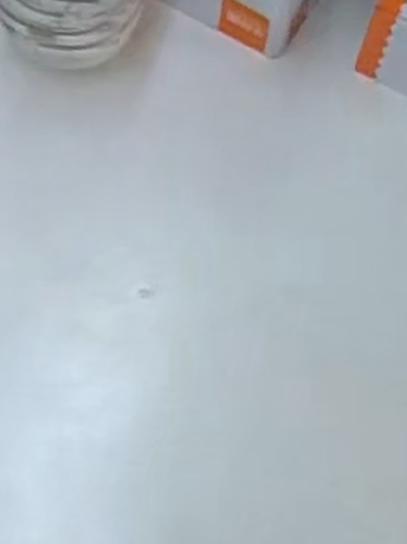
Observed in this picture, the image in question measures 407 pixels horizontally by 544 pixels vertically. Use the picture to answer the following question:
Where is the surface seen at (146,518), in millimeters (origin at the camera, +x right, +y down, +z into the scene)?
(-51, 222, 801)

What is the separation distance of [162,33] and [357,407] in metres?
0.481

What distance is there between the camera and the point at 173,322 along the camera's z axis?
0.871m

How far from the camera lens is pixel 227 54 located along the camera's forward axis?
1036 millimetres

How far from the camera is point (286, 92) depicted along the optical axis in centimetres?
101.2

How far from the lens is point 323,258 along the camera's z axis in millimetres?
919

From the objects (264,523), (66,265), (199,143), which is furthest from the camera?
(199,143)

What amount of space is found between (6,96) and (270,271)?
1.127ft

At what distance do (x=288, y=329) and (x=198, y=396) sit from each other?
0.111 meters

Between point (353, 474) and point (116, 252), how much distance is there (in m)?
0.314

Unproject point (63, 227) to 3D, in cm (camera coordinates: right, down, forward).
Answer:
(-14.1, -4.4, 91.4)

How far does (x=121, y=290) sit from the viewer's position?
88.4 centimetres

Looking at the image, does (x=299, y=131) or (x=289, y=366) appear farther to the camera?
(x=299, y=131)

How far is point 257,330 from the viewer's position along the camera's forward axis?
34.38 inches

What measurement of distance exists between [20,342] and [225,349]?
0.195 metres

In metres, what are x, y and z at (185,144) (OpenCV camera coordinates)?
(-0.020, -0.135, 0.987)

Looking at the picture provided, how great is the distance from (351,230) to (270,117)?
159 mm

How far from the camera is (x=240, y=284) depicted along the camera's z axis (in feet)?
2.934

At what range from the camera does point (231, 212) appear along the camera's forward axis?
3.084 ft

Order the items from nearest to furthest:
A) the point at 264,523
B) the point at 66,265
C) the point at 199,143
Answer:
the point at 264,523 < the point at 66,265 < the point at 199,143

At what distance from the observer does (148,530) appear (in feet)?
2.613

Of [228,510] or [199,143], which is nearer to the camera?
[228,510]
